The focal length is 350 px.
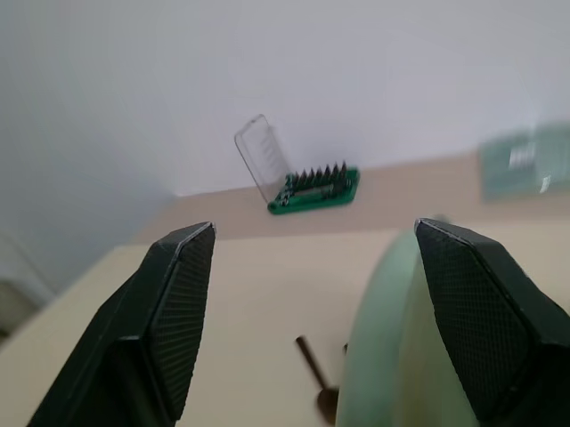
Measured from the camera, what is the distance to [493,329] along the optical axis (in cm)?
6.5

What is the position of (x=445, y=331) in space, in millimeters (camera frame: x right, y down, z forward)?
(39, 28, 83)

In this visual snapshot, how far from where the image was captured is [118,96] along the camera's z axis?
0.792 meters

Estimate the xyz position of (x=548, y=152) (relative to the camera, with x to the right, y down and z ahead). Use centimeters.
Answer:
(35.8, -8.0, 46.5)

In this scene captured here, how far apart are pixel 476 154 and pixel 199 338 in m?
0.588

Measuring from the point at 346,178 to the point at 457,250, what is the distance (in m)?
0.550

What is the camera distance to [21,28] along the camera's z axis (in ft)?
2.579

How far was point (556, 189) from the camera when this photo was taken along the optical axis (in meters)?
0.425

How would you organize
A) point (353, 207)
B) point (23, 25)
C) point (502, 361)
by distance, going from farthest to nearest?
point (23, 25) > point (353, 207) > point (502, 361)

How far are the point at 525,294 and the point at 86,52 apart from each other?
922mm

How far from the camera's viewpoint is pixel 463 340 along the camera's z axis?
2.95 inches

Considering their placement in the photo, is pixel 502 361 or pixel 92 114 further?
pixel 92 114

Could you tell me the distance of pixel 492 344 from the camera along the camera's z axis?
0.066 metres

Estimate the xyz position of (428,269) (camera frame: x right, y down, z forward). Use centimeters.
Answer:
(4.0, 1.5, 9.4)

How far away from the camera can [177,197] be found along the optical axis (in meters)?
0.887

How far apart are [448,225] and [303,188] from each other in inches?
21.84

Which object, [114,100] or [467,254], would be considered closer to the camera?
[467,254]

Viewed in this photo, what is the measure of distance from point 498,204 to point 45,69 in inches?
37.81

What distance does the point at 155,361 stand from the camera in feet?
0.196

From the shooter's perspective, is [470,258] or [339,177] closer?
[470,258]

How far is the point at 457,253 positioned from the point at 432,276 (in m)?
0.016

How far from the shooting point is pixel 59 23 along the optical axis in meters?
0.758

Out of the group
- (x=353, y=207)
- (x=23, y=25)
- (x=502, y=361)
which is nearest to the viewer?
(x=502, y=361)
